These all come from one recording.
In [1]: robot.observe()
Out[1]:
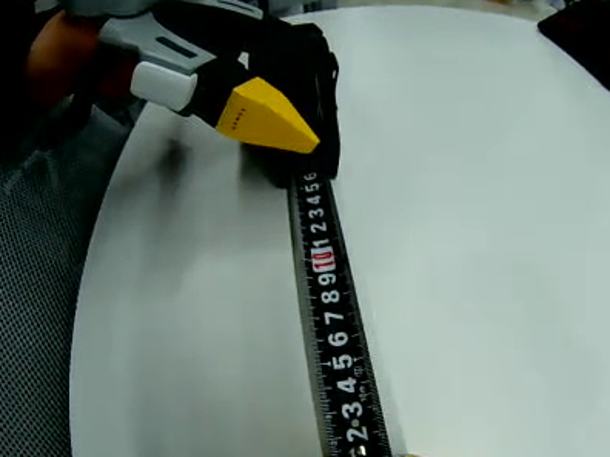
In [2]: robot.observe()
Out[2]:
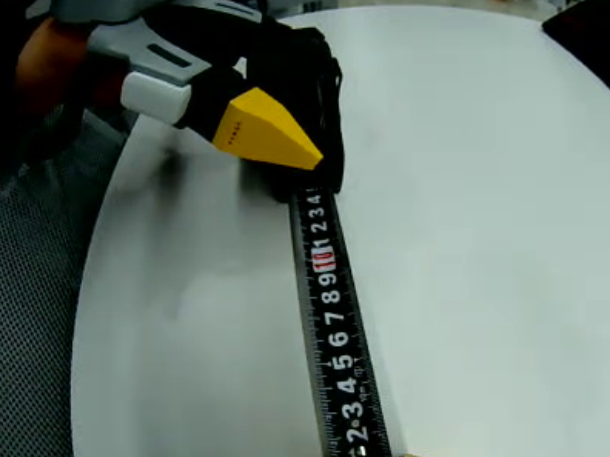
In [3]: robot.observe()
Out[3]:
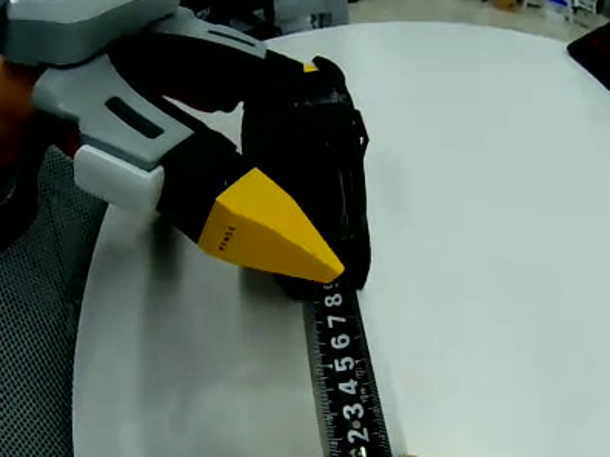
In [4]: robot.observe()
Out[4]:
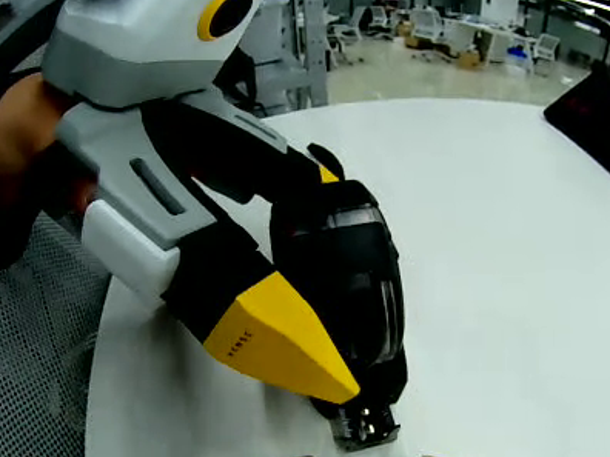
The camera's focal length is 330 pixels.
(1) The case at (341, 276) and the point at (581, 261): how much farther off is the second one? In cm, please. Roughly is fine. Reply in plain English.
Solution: The point at (581, 261) sits deeper in the scene than the case at (341, 276), by 7 centimetres.
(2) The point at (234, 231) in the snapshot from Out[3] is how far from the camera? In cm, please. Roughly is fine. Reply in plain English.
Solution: Seen from the camera, the point at (234, 231) in the snapshot from Out[3] lies at a depth of 11 centimetres.
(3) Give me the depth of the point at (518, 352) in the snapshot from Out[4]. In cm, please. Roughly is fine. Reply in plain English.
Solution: From where the picture was taken, the point at (518, 352) in the snapshot from Out[4] is about 14 centimetres away.
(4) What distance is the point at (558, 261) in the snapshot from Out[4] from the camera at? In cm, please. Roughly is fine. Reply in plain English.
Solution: The depth of the point at (558, 261) in the snapshot from Out[4] is 19 centimetres.
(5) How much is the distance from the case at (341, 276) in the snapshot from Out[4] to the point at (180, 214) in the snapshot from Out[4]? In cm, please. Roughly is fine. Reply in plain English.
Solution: The actual distance between the case at (341, 276) in the snapshot from Out[4] and the point at (180, 214) in the snapshot from Out[4] is close to 6 centimetres.
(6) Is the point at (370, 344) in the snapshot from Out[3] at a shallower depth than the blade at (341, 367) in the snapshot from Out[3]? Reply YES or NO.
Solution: NO
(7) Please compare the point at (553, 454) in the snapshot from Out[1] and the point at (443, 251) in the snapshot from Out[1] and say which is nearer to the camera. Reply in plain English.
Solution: When the point at (553, 454) in the snapshot from Out[1] and the point at (443, 251) in the snapshot from Out[1] are compared by distance to the camera, the closer is the point at (553, 454) in the snapshot from Out[1].
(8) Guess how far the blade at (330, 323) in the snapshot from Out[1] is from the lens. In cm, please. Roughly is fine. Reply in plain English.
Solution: The z-distance from the camera to the blade at (330, 323) in the snapshot from Out[1] is 13 centimetres.
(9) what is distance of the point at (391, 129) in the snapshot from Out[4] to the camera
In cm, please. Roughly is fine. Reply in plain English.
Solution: The distance from the camera to the point at (391, 129) in the snapshot from Out[4] comes out to 39 centimetres.
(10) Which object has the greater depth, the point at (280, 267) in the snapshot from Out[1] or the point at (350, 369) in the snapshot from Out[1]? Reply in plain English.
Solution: From the camera's viewpoint, the farther of the point at (280, 267) in the snapshot from Out[1] and the point at (350, 369) in the snapshot from Out[1] is the point at (280, 267) in the snapshot from Out[1].
